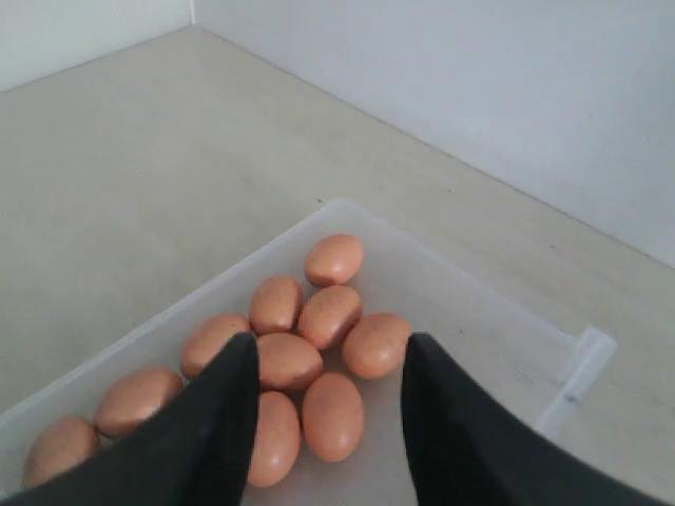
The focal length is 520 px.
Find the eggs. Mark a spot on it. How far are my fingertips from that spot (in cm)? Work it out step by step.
Where the fingertips would meet: pixel (333, 369), depth ~ 12.0 cm
Eggs: pixel (329, 312), depth ~ 39.3 cm
Forward = object depth - fingertip depth = 39.3 - 12.0 = 27.3 cm
Right of the fingertips ~ -0.4 cm
Down from the fingertips ~ 3.0 cm
Distance = sqrt(forward**2 + right**2 + down**2) = sqrt(27.3**2 + (-0.4)**2 + 3.0**2) = 27.5 cm
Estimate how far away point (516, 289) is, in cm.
47.5
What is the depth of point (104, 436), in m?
0.342
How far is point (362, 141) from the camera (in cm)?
64.2
